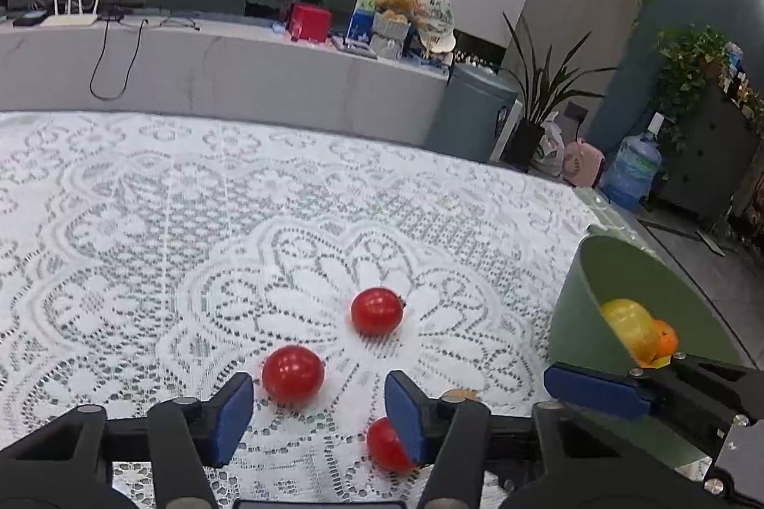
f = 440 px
Operator: Which direction, right or left, would a robot push the green bowl @ x=609, y=268 to get it to the red cherry tomato @ x=292, y=376?
Robot: left
Operator: Suppose the fingers open to 20 mm. Is the red cherry tomato @ x=292, y=376 too wide to slip between them? Answer yes or no.
Robot: yes
Operator: Vertical direction only, in the image: which way is the green bowl @ x=609, y=268 from the red cherry tomato @ x=292, y=376, up or down?
Robot: up
Operator: Suppose the red cherry tomato @ x=292, y=376 doesn't move. Would the green bowl @ x=609, y=268 have to travel farther from the camera or closer to the camera to reach it?
Robot: closer
